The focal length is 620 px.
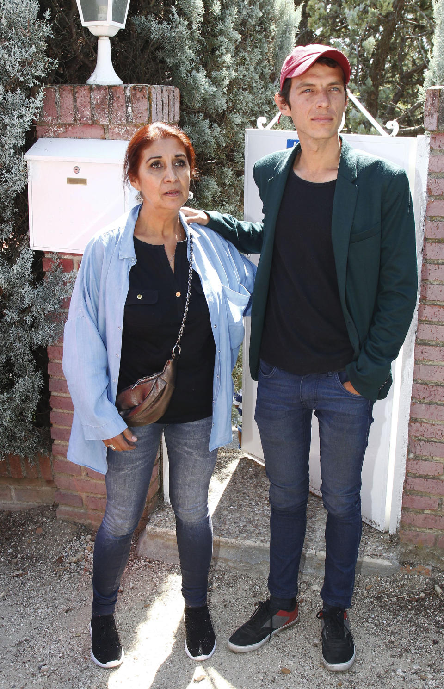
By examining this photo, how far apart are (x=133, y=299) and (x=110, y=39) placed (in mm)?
2055

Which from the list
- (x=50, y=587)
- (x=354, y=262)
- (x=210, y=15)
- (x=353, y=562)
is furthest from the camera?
(x=210, y=15)

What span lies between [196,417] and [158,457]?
1240 mm

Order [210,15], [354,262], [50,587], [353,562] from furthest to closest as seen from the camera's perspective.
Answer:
1. [210,15]
2. [50,587]
3. [353,562]
4. [354,262]

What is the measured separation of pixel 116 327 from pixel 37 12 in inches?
69.7

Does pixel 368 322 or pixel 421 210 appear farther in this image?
pixel 421 210

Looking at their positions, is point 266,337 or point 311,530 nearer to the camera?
point 266,337

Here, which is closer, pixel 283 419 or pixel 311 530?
pixel 283 419

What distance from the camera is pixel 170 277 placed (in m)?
2.21

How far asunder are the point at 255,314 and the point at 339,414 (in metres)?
0.49

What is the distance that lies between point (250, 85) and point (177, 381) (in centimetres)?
332

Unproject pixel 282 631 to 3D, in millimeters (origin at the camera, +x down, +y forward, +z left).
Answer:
(1257, 2707, -267)

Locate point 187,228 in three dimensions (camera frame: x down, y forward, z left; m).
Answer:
(-0.44, 2.34, 0.13)

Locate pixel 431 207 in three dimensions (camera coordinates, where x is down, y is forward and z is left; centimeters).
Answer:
(-59, 267, -91)

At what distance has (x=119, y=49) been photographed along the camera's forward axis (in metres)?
3.46

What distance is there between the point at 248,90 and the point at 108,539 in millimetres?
3664

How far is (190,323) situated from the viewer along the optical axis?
7.27 ft

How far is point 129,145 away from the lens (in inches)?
87.3

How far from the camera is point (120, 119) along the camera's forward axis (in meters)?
2.85

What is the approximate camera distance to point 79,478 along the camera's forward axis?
3.36 metres

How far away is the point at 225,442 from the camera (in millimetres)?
2363

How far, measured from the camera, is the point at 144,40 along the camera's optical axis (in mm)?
3480

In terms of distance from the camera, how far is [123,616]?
2820mm
